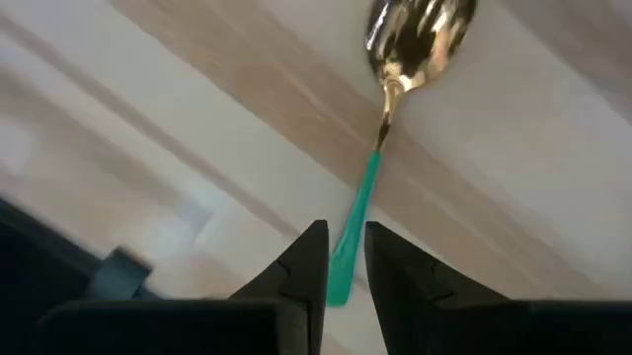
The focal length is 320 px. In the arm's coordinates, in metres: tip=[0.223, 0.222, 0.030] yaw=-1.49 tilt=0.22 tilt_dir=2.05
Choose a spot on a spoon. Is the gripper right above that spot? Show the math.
Spoon: pixel (384, 128)
Where the gripper would land: (357, 181)
Offset right in the picture ≈ 0.010 m
Offset up in the picture ≈ 0.025 m
Picture right, in the arm's axes = (cos(yaw), sin(yaw)) = (cos(-1.49), sin(-1.49)) = (0.081, -0.997)
Picture up, in the arm's axes = (-sin(yaw), cos(yaw)) = (0.997, 0.081)
Move = offset right × picture right + offset up × picture up = 0.010 × (0.081, -0.997) + 0.025 × (0.997, 0.081) = (0.026, -0.008) m
Target = tip + move = (0.223, 0.222) + (0.026, -0.008) = (0.249, 0.214) m
Length of the move = √(0.026² + (-0.008)²) = 0.027 m
Lined up (within 0.02 m)? 0.027 ≥ 0.02, so no
